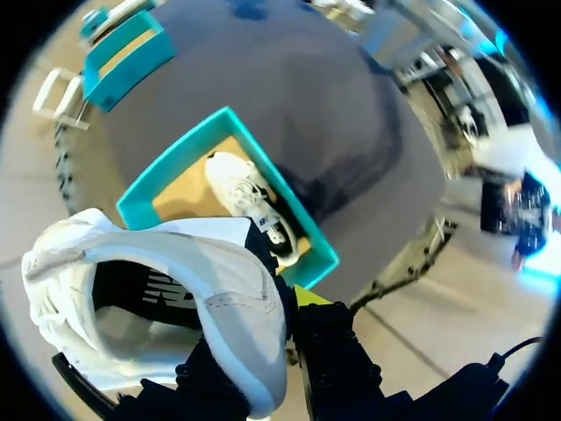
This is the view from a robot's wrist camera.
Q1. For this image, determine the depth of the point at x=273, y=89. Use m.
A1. I'd estimate 0.434 m.

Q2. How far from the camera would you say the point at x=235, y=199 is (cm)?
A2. Looks like 35.5 cm.

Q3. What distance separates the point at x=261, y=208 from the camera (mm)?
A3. 354 mm from the camera.

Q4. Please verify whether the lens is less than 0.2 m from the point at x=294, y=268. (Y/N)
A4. N

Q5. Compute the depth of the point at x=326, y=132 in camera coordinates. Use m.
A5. That's 0.465 m.

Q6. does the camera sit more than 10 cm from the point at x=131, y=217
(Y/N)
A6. Y

